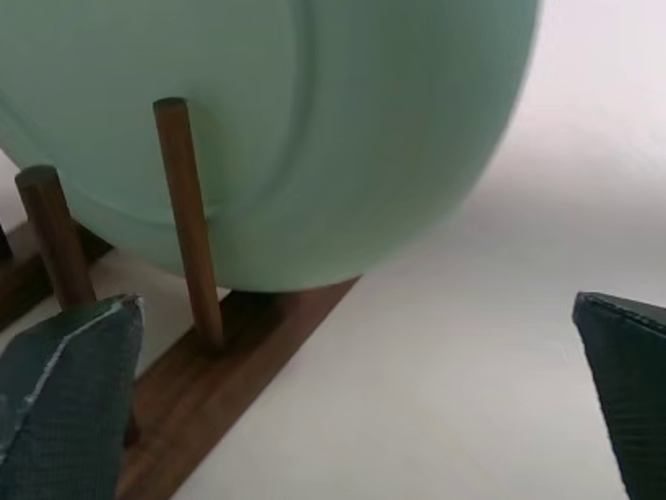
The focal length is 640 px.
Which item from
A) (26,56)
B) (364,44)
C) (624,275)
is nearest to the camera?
(364,44)

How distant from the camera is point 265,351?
0.642 feet

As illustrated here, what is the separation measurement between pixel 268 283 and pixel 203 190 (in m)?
0.035

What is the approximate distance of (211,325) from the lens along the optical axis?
0.182 metres

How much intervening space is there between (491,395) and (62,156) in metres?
0.145

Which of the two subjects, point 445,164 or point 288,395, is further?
point 288,395

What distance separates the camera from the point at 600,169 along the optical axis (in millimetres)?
295

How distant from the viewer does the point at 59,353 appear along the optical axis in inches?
2.76

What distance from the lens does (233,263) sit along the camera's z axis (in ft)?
0.579

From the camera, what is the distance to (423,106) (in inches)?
5.14

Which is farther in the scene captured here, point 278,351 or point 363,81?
point 278,351

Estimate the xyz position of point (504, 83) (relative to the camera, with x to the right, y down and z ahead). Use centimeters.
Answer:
(3.6, -3.5, 13.6)

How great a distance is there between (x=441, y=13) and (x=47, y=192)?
3.21 inches

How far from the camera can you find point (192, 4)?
0.433 feet

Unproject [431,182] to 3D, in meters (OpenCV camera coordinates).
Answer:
(0.022, -0.015, 0.147)

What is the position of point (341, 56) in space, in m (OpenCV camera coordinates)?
(0.002, -0.037, 0.123)

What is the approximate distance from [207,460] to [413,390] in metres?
0.064

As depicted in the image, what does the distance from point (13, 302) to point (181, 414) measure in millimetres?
94

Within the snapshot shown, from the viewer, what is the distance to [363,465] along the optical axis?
0.565ft

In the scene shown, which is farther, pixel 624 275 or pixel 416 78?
pixel 624 275

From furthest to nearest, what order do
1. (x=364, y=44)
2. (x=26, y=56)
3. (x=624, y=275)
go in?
(x=624, y=275) > (x=26, y=56) > (x=364, y=44)

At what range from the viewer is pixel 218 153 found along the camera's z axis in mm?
152

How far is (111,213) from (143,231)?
0.51 inches
